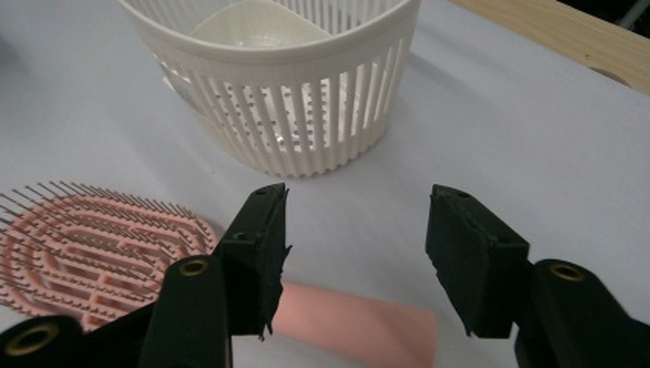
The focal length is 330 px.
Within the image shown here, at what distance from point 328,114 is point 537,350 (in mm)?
128

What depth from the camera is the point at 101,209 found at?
0.624 ft

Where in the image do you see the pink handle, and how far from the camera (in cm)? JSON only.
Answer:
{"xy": [361, 325], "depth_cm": 14.3}

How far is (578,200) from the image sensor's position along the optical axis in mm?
194

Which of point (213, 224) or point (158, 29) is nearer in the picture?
point (158, 29)

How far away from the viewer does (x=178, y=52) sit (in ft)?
0.430

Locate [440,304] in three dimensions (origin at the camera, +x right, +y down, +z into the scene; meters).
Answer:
(0.059, 0.062, 0.170)

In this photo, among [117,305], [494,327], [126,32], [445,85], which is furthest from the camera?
[126,32]

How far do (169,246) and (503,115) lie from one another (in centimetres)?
22.5

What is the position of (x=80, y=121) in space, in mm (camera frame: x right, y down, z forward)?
(-177, -45, 240)

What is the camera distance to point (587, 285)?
0.199ft

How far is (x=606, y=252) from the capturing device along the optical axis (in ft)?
0.587

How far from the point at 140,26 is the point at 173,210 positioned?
0.333ft

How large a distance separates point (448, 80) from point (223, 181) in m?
0.174

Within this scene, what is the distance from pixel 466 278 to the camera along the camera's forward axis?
3.08 inches

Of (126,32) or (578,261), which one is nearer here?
(578,261)

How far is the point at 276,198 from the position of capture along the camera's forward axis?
0.094 metres

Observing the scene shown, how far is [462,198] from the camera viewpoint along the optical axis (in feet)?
0.293
